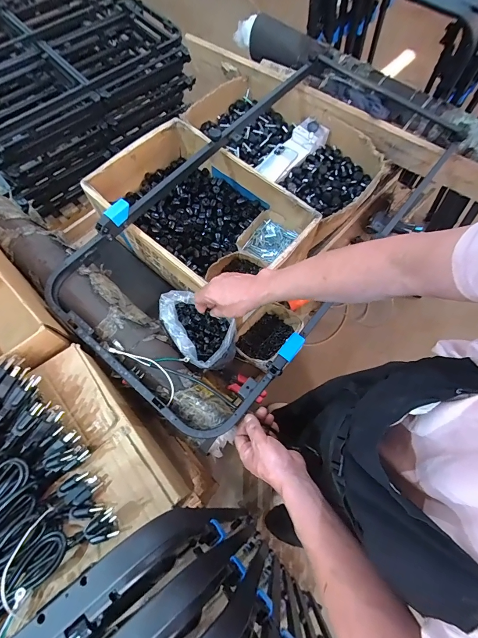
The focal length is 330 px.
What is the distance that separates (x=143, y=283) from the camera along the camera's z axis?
40.94 inches

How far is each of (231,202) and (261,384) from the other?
572 mm

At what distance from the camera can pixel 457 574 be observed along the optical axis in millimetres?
252

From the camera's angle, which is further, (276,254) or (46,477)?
(276,254)

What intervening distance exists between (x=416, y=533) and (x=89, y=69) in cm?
276.9

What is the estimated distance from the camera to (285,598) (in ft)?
2.618

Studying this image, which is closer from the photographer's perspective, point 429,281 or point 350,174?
point 429,281

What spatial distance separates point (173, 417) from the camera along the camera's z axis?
0.577 meters

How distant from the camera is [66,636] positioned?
1.104ft

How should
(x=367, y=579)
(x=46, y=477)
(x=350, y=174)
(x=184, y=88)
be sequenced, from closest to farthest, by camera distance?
1. (x=367, y=579)
2. (x=46, y=477)
3. (x=350, y=174)
4. (x=184, y=88)

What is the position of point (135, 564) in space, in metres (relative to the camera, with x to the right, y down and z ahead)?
(-0.116, 0.275, 0.365)

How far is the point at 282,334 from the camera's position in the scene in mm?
854

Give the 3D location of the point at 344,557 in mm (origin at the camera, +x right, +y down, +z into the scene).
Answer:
(137, 309, 424)

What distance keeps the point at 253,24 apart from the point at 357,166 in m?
0.676

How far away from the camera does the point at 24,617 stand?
450 millimetres

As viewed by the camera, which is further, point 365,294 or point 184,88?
point 184,88

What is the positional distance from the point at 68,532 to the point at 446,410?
54.4cm

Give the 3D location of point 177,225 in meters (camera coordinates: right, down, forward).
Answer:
(-0.175, -0.265, 0.928)

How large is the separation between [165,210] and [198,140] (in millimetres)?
216

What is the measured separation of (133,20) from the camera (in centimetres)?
176.3

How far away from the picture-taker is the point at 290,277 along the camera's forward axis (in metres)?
0.535

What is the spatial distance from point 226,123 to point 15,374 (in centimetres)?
99.9

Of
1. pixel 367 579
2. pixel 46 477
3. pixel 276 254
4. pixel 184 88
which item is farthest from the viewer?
pixel 184 88
